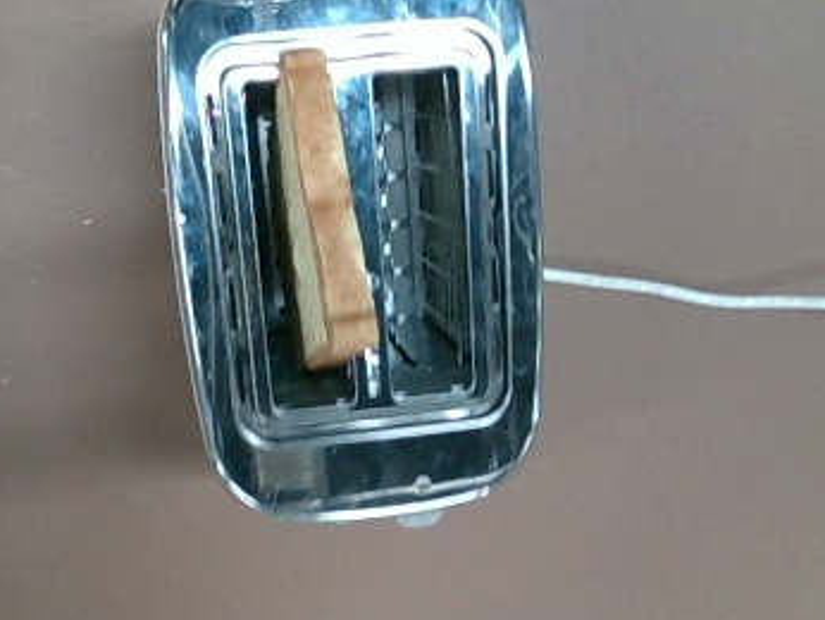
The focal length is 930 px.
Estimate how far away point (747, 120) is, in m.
0.568
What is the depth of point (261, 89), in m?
0.380
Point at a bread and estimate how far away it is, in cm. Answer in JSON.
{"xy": [332, 299], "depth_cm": 33.3}
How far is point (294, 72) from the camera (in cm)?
34.6
